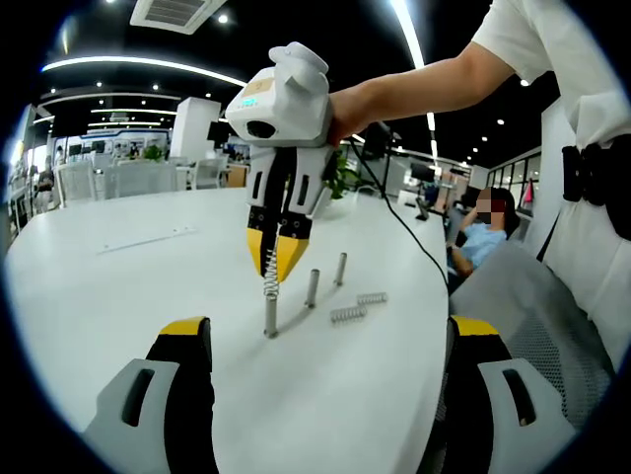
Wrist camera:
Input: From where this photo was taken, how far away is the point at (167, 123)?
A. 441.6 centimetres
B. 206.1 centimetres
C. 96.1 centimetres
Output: A
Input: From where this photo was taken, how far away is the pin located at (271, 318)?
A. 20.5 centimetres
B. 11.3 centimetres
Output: A
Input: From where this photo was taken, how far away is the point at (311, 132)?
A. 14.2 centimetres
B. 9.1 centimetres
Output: A
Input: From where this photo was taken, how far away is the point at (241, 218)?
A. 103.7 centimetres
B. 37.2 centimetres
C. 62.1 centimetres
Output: C
